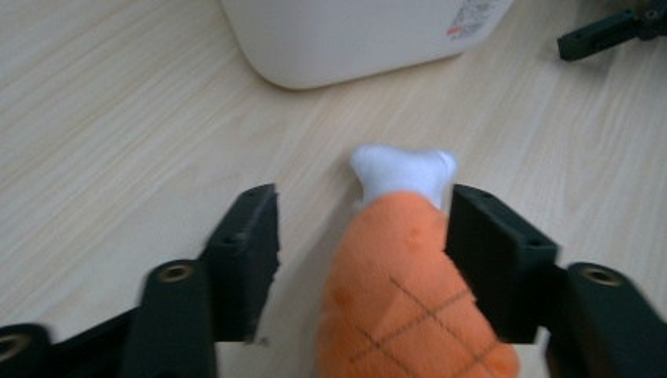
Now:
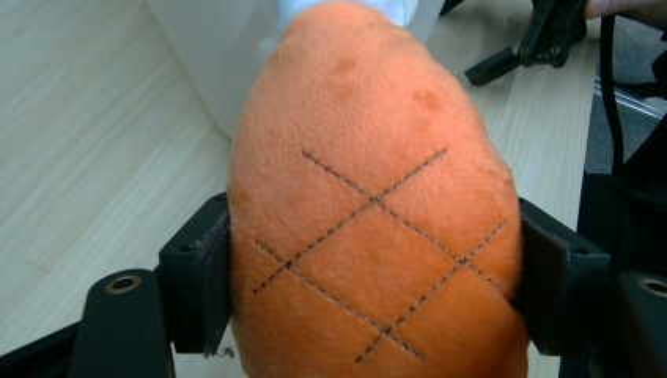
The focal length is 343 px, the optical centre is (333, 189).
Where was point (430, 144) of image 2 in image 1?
moved
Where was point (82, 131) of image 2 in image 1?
[73, 35]
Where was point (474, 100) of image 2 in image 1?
[562, 76]
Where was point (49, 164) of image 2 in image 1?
[24, 67]
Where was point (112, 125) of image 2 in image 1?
[112, 33]
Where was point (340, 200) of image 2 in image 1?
moved
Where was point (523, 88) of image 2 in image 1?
[624, 73]
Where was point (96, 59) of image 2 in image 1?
out of view
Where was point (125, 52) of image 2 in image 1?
out of view
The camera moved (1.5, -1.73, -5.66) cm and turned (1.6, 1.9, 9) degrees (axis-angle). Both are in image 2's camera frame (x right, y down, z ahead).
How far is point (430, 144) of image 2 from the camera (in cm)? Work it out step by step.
In image 1: it moved, so can't triangulate
Depth by eye ≈ 6.5 cm
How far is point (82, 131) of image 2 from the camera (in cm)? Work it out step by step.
In image 1: (73, 35)
Lens distortion: small
Corrected for the turn = (73, 35) rotated by (-1.6, -1.9, -9) degrees = (37, 86)
Parallax in x = 37 - 82 = -45 px
Pixels from centre = 37 - 333 = -296 px
Depth = (focal length · move right - pixels from centre · move ahead) / parallax = (343 · 1.5 - (-296) · (-5.66)) / (-45) = (514.5 - 1675.36) / (-45) = -1160.86 / (-45) = 25.8 cm
